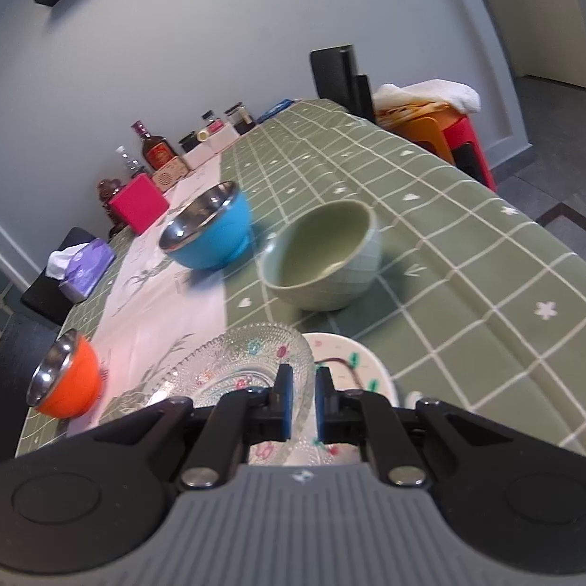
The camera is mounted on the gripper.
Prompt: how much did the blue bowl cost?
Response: Can't tell the price of the blue bowl from a photo.

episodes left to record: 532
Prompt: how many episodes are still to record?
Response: 532 episodes

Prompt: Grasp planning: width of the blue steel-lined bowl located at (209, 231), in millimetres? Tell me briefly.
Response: Just about 114 mm.

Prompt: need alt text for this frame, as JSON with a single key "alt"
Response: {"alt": "Wrist camera view of a black gripper at a table with a green checked cloth, bowls and dishes, with bottles and jars by the wall"}

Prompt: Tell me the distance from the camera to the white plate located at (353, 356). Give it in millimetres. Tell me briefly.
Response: The depth is 216 mm.

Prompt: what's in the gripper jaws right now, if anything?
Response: rim of a clear patterned glass dish

